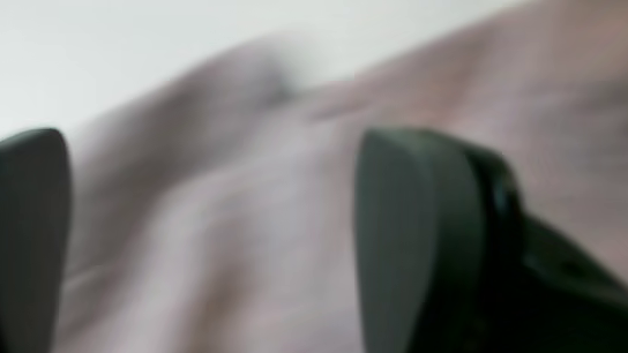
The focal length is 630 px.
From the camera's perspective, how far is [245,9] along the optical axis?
0.907ft

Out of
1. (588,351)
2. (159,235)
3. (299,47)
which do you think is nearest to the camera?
(588,351)

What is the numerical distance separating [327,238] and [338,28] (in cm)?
10.8

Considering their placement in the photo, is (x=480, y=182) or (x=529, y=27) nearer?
(x=480, y=182)

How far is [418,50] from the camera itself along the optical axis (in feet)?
0.89

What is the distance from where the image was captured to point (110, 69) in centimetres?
24.8

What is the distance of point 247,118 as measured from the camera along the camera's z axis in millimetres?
244

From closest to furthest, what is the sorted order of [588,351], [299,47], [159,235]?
[588,351] < [159,235] < [299,47]

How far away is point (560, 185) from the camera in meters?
0.24

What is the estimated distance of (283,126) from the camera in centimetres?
24.4

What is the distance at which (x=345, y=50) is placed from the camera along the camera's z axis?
0.904 ft

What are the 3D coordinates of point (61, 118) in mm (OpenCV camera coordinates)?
(-98, -23, 234)

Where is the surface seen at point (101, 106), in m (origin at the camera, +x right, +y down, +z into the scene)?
(-0.084, -0.028, 0.239)

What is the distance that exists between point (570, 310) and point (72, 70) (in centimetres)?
22.1

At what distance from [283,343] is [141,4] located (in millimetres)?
161

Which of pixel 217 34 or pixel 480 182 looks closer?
pixel 480 182

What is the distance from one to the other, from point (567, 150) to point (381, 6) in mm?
101

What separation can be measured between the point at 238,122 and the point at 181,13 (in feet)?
0.21

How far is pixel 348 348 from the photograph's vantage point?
194 mm

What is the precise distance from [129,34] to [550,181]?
174mm

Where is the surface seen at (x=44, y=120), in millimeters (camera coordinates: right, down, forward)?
(-105, -22, 233)

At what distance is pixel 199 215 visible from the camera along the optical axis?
0.711 ft
